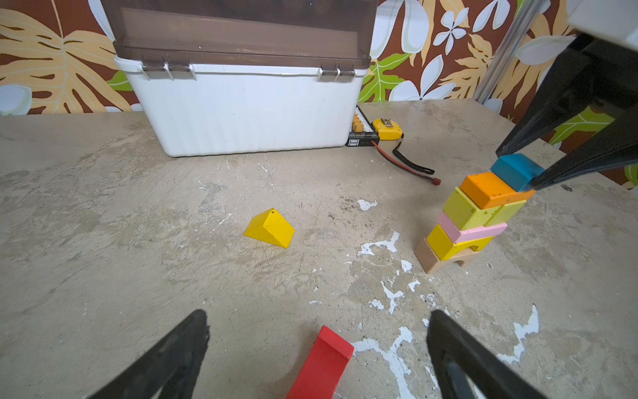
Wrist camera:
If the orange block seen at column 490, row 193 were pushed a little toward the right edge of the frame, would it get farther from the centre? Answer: yes
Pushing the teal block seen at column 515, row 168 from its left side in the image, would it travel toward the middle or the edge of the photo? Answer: the edge
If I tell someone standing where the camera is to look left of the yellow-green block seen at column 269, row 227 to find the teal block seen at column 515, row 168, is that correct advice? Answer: no
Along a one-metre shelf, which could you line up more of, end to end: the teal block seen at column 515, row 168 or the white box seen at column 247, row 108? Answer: the teal block
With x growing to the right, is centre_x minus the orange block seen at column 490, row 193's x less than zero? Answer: yes
